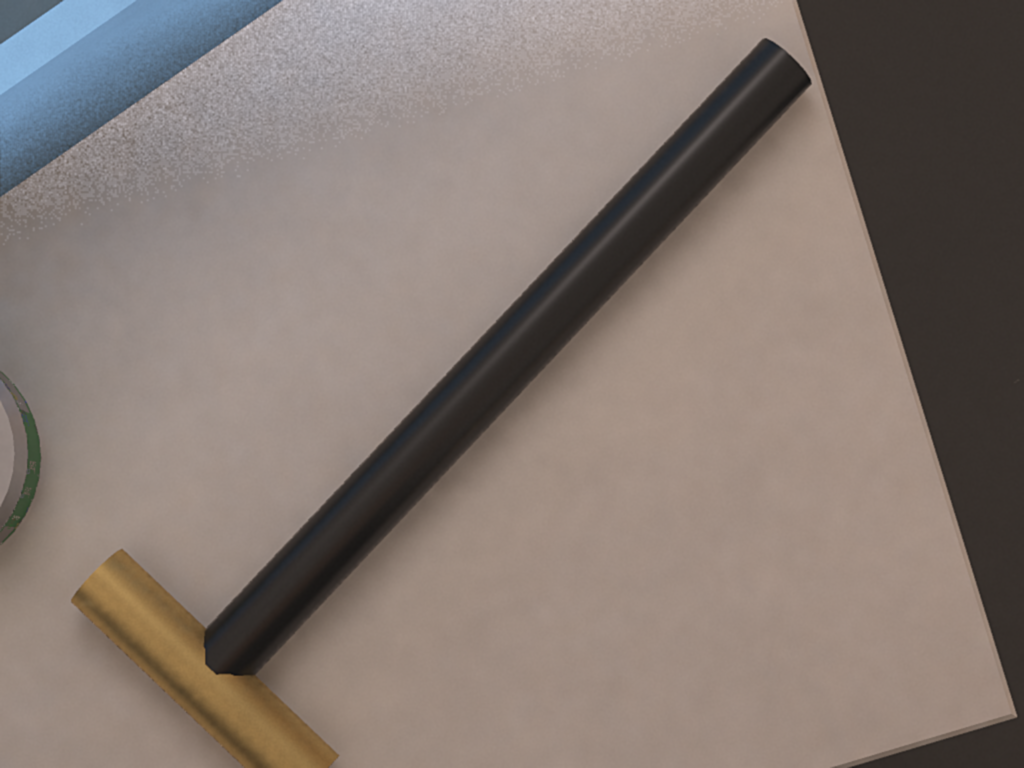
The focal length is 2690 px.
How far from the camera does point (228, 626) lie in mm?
973

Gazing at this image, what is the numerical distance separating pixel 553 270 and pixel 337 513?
0.389 ft

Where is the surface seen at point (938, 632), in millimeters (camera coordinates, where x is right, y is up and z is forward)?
(158, -92, 994)

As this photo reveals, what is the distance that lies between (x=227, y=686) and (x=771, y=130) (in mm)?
289

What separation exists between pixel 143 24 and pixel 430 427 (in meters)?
0.18

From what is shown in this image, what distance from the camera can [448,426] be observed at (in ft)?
3.20

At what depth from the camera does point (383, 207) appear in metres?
1.01

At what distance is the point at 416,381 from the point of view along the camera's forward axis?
3.291 feet

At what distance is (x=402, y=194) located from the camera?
1.01m

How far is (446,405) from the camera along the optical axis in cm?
97.7

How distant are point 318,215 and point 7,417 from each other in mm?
138

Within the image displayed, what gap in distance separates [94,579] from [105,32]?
201 mm

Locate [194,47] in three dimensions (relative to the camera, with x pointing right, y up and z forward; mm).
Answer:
(-117, 124, 994)

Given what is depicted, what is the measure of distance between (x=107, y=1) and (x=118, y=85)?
0.08 metres

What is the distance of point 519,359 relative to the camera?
97.9 cm

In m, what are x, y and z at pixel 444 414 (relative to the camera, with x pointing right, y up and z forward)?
(-0.025, -0.011, 0.977)

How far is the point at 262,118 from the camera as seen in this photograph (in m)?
1.01

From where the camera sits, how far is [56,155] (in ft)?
3.30
